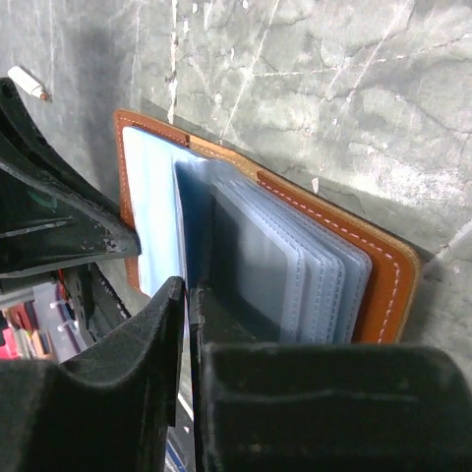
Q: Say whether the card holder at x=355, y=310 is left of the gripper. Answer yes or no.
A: no
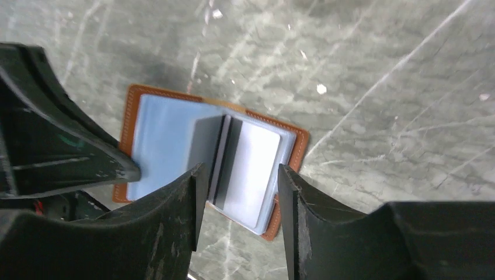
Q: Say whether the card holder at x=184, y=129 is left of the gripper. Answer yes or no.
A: yes
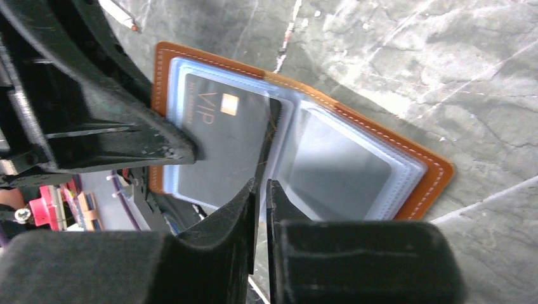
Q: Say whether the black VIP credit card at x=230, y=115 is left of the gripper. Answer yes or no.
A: yes
